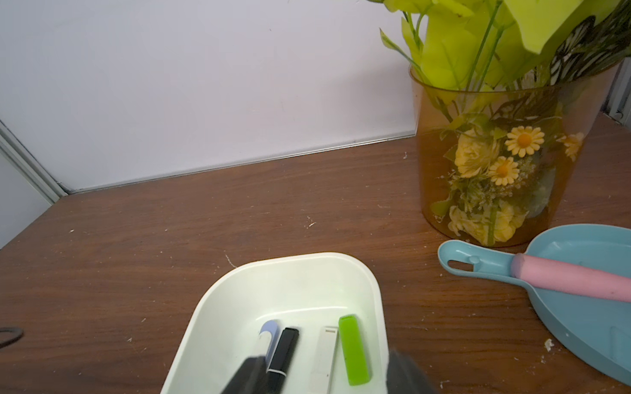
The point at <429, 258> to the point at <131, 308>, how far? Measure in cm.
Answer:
Around 39.5 cm
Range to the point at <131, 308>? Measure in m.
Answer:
Around 0.390 m
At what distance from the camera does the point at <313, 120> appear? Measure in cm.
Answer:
Around 55.5 cm
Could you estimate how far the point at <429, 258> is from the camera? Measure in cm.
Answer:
Around 32.9 cm
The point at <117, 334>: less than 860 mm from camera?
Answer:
Yes
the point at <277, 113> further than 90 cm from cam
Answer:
No
